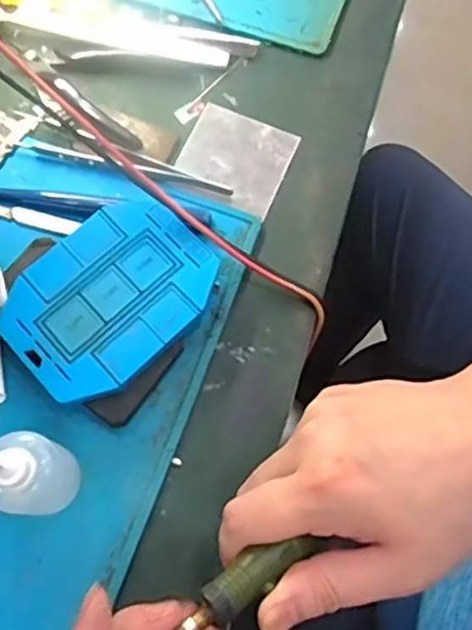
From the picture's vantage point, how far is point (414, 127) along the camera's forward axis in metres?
1.38

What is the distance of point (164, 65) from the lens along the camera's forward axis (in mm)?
438

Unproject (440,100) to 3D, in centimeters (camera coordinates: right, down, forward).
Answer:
(41.2, -43.4, 131.9)

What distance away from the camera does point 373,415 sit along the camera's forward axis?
29.6 cm

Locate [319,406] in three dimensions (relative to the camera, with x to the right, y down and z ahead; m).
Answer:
(0.037, 0.040, 0.306)

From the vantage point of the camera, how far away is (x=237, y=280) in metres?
0.40

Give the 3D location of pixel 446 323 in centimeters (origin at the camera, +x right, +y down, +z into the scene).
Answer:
(20.5, 0.7, 66.1)

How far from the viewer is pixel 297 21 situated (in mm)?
448

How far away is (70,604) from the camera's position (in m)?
0.34

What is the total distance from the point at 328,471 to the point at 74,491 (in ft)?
0.50

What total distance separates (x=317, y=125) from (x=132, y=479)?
0.25m

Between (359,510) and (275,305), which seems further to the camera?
(275,305)

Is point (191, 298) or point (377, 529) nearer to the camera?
point (377, 529)

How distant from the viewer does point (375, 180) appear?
2.275ft

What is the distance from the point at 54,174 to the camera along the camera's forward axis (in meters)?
0.41

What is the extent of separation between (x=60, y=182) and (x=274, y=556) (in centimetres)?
25.4

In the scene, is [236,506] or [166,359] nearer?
[236,506]

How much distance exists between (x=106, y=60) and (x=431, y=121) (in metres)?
1.07

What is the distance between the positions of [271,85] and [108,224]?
15.3cm

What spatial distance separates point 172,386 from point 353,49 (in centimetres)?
26.4

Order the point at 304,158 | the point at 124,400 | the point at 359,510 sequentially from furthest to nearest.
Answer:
the point at 304,158, the point at 124,400, the point at 359,510

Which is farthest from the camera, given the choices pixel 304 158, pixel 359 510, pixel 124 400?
pixel 304 158

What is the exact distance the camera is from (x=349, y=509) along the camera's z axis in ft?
0.89
